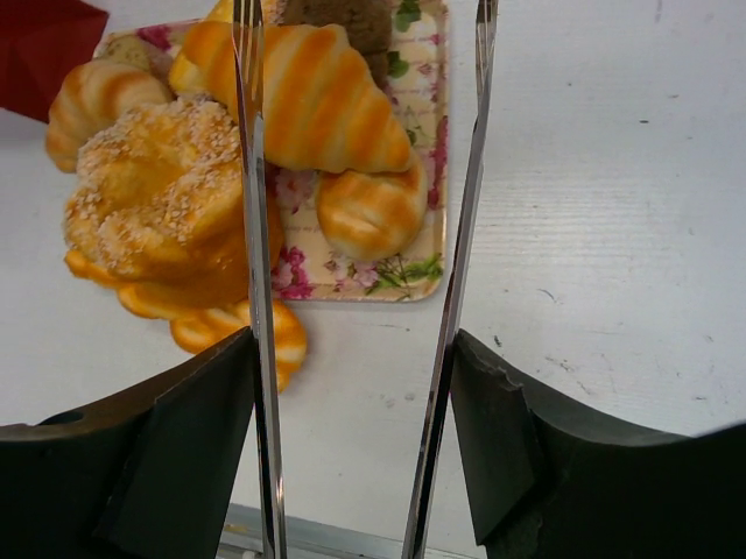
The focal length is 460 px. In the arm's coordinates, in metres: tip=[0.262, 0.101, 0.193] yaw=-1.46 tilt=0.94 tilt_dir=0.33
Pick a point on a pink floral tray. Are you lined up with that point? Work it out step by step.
Pink floral tray: at (309, 273)
Spot straight below the gripper: (438, 315)
Error right in the picture ≈ -0.095 m
Error up in the picture ≈ 0.030 m
Picture right, in the arm's axes = (cos(yaw), sin(yaw)) = (cos(-1.46), sin(-1.46)) = (0.111, -0.994)
Picture up, in the arm's axes = (-sin(yaw), cos(yaw)) = (0.994, 0.111)
Move = error right × picture right + error up × picture up = -0.095 × (0.111, -0.994) + 0.030 × (0.994, 0.111) = (0.019, 0.098) m
Goal = tip + move = (0.262, 0.101) + (0.019, 0.098) = (0.281, 0.199) m
Distance to move = √(0.019² + 0.098²) = 0.100 m
Lined up (within 0.02 m)? 0.100 ≥ 0.02, so no
